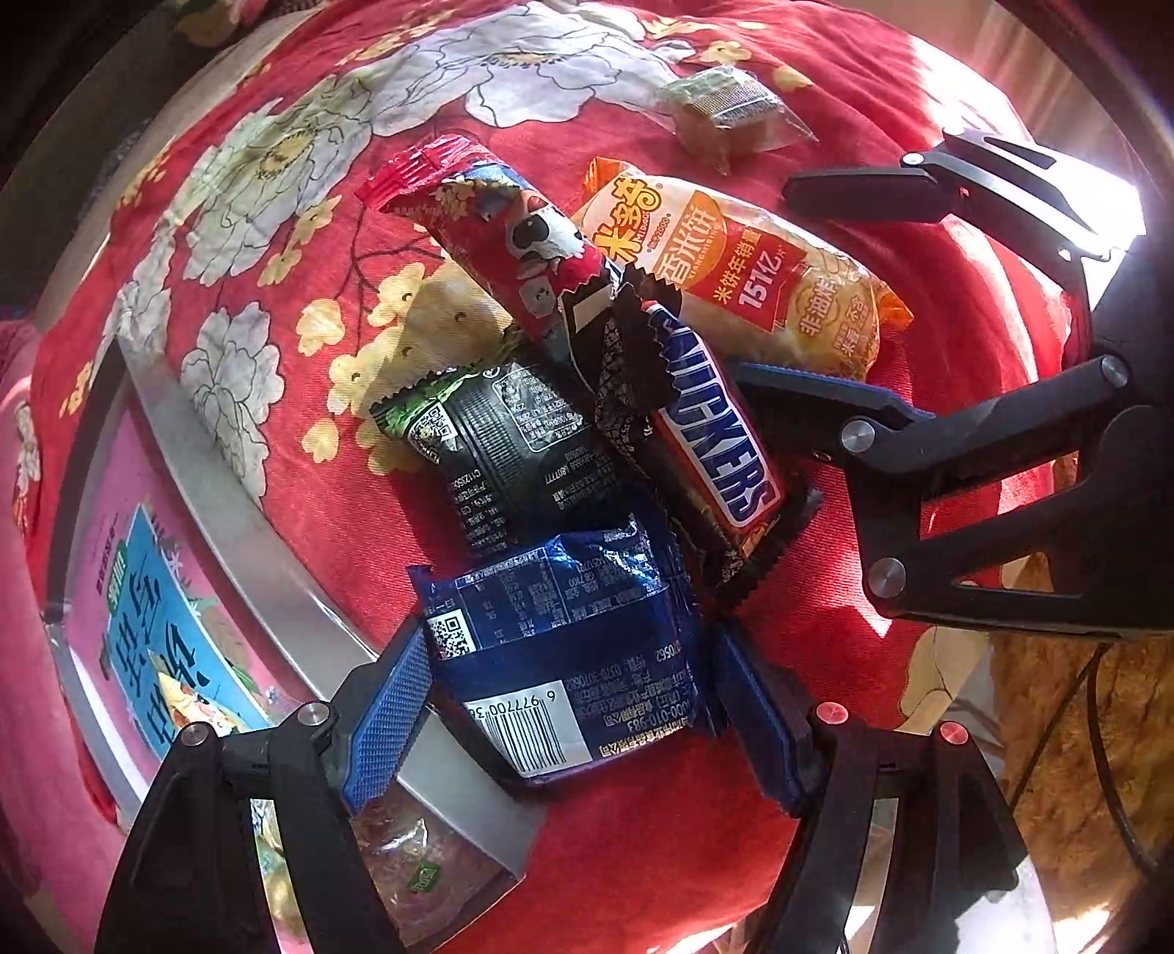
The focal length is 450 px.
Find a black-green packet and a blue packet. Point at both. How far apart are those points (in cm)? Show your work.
Black-green packet: at (527, 468), depth ≈ 9.9 cm
Blue packet: at (569, 650), depth ≈ 9.0 cm
Offset across the image ≈ 3.9 cm
Depth offset = 9.9 - 9.0 = 0.9 cm
Total distance = √(offset across the image² + depth offset²) = √(3.9² + 0.9²) = 4.0 cm
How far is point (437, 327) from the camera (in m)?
0.121
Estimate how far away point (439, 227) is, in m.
0.092
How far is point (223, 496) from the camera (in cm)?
12.2
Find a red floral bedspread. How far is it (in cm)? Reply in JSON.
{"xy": [242, 260], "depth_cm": 14.6}
